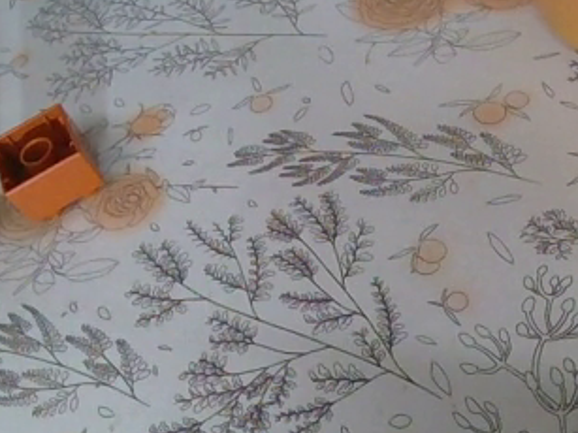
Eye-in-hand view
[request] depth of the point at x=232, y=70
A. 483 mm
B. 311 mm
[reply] B.
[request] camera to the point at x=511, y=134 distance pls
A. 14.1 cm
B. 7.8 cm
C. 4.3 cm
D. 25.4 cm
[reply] D.
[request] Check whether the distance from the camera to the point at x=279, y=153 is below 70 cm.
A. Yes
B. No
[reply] A.
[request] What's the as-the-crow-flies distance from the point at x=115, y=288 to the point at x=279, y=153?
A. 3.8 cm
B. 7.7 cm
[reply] B.
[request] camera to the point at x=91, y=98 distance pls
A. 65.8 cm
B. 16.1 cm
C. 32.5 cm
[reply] C.
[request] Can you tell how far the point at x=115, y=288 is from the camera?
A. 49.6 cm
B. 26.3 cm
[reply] B.
